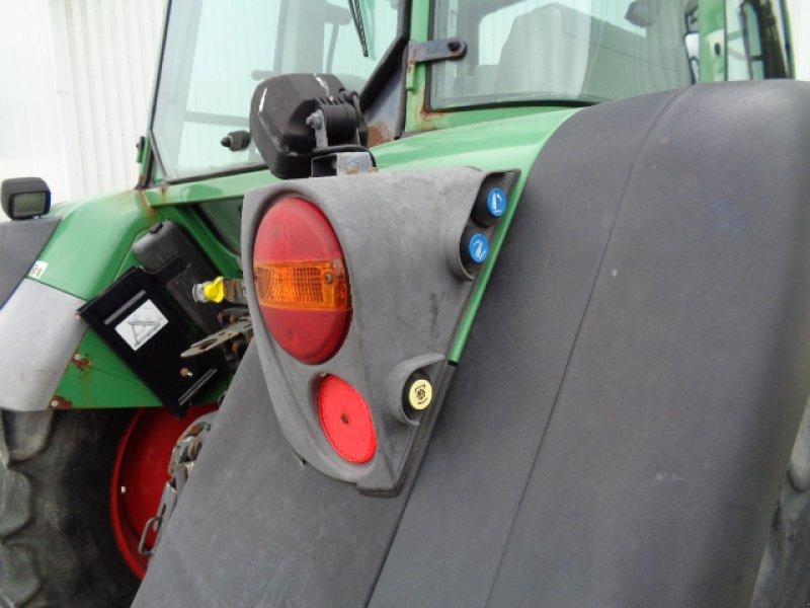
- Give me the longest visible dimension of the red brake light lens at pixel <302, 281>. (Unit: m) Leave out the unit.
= 0.16
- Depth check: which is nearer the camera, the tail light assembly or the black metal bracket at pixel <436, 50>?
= tail light assembly
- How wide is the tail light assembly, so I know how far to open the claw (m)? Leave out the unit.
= 0.22
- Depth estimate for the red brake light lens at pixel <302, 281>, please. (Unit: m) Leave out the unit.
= 1.02
